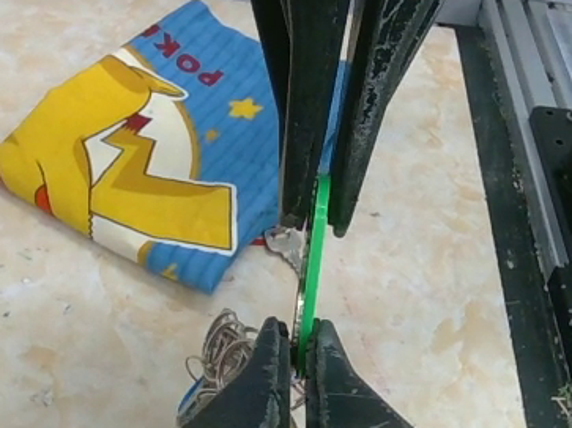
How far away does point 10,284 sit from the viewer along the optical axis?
37.3 cm

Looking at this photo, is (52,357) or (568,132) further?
(568,132)

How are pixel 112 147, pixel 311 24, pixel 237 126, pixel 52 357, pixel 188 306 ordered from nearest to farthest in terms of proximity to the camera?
pixel 311 24 → pixel 52 357 → pixel 188 306 → pixel 112 147 → pixel 237 126

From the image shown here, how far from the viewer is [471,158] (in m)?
0.495

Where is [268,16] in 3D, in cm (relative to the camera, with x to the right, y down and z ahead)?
(-0.4, -4.3, 13.9)

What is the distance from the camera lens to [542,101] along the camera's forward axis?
0.556 metres

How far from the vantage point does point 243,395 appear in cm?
9.7

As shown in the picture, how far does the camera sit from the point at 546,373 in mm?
378

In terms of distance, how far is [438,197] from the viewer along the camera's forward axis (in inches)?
18.12

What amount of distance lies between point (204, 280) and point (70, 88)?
0.190m

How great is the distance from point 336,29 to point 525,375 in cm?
32.1

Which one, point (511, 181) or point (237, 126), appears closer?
point (237, 126)

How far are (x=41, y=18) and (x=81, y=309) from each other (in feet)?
1.121

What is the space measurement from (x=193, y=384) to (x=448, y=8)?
21.42 inches

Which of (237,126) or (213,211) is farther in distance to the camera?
(237,126)

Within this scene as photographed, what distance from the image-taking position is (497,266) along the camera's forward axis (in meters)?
0.416

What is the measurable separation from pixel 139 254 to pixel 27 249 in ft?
0.254

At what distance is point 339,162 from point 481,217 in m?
0.340

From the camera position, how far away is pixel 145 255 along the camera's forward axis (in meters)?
0.374

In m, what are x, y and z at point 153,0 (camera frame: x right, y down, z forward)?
(-0.131, -0.210, 0.625)

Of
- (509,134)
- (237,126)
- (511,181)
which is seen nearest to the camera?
(237,126)

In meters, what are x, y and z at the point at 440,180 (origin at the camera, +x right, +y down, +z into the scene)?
(0.118, -0.026, 0.473)

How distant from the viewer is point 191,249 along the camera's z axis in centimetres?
36.9
